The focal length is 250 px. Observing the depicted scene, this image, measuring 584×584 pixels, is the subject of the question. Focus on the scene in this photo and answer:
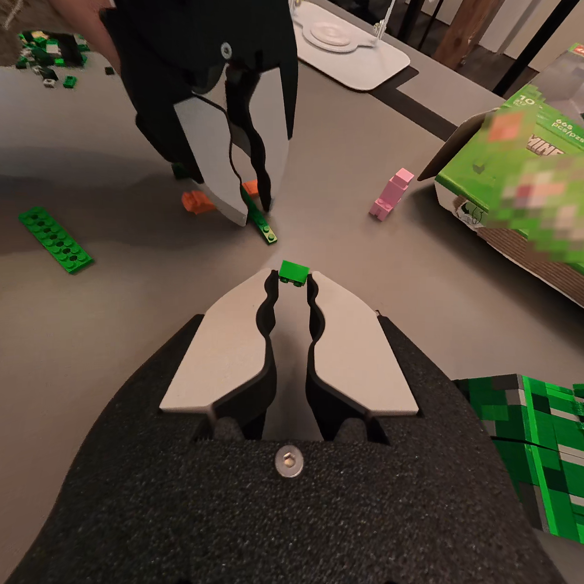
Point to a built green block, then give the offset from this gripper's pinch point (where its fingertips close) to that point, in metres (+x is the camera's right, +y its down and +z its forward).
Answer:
(537, 442), offset (0.117, 0.082, -0.026)

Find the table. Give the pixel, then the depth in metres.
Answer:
(55, 238), 0.177 metres

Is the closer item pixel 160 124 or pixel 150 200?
pixel 160 124

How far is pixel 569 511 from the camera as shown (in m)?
0.11

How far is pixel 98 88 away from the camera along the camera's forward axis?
0.25m

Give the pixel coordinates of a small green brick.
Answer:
(293, 272)

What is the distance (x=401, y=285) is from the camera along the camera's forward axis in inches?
8.05

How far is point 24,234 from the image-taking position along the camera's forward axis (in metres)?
0.17

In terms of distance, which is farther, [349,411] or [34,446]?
[34,446]

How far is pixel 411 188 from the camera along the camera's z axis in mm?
260

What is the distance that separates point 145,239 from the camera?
0.19 metres

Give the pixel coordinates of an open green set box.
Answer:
(505, 189)

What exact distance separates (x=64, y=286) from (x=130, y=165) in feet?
0.39

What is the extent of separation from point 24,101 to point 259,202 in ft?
0.80

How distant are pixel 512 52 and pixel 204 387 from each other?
13.329ft

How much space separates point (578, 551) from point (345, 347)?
20.8 cm

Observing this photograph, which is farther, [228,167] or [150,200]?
[150,200]

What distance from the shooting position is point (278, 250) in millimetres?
201

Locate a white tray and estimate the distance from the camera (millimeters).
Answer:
(347, 47), 359 millimeters

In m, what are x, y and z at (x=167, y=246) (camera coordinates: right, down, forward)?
(-0.096, -0.035, 0.188)

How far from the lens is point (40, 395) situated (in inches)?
5.37

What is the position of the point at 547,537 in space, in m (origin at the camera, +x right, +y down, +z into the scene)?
(0.149, 0.143, 0.143)
